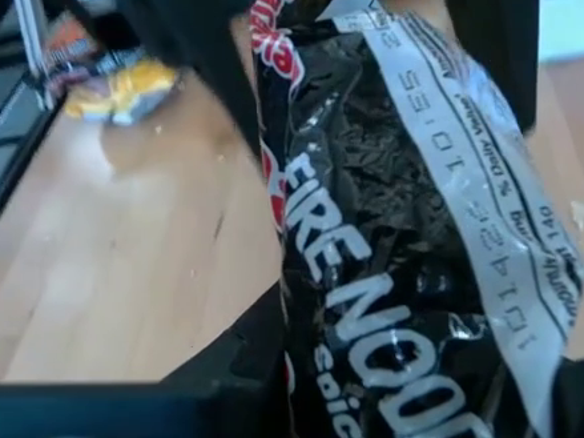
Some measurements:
nearer of pixel [471, 51] and pixel [567, 404]: pixel [567, 404]
nearer the camera, pixel [4, 228] or pixel [358, 416]: pixel [358, 416]
camera-nearest of pixel [79, 249] and pixel [260, 258]: pixel [260, 258]
depth at pixel [429, 175] (m): 0.067
